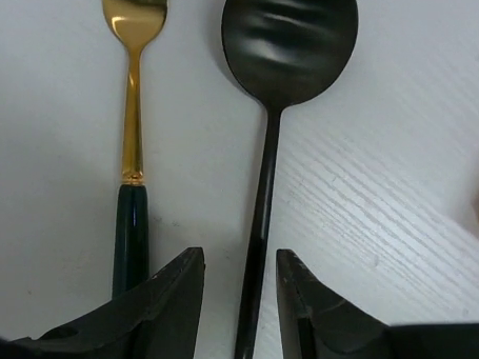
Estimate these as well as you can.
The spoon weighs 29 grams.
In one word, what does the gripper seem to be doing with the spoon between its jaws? Grasping
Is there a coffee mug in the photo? No, there isn't.
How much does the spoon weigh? 29 grams
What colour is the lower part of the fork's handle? The lower part of the fork's handle is dark green.
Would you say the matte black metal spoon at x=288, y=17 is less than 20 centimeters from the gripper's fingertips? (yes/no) yes
